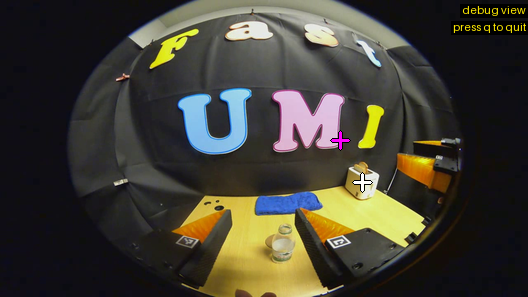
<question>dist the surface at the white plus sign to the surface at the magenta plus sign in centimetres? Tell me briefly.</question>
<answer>Roughly 28 cm in a straight line.</answer>
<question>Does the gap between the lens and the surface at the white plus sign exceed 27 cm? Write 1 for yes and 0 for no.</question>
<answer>1</answer>
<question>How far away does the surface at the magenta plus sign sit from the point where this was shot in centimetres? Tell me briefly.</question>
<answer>I'd estimate 58 cm.</answer>
